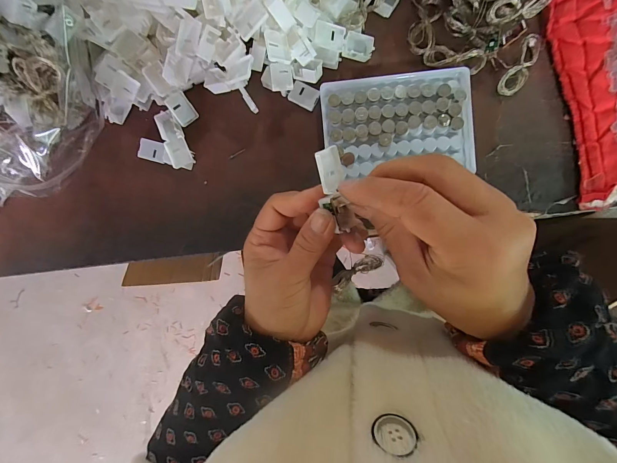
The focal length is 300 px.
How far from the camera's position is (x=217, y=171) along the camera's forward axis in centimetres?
29.5

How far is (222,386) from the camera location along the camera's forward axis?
0.740 ft

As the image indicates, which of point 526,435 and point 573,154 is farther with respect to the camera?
point 573,154

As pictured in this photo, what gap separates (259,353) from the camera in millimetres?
208

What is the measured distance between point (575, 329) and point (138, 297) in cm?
116.1

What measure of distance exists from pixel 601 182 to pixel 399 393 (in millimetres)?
265

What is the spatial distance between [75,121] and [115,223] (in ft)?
0.314

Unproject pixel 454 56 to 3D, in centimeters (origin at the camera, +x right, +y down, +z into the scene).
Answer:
(13.1, -15.7, 26.8)

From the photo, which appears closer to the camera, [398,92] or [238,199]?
[398,92]

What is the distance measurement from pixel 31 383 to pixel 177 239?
1293 mm

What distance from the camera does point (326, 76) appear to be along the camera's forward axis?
28.4cm

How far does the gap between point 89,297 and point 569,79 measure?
1335 mm

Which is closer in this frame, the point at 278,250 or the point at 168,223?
the point at 278,250

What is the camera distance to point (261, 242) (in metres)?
0.224

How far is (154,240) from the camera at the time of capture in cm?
30.0

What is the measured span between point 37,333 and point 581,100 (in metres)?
1.561

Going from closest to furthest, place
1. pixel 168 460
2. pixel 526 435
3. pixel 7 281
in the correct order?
pixel 526 435 → pixel 168 460 → pixel 7 281

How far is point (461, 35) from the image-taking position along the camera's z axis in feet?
0.893

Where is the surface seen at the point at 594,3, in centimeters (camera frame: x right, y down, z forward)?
(24.9, -19.8, 26.1)

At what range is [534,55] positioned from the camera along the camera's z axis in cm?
27.0

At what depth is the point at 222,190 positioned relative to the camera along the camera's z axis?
0.970 feet

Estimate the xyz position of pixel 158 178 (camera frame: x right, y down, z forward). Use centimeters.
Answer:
(-14.7, -5.2, 29.6)

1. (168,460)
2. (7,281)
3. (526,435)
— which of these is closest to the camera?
(526,435)
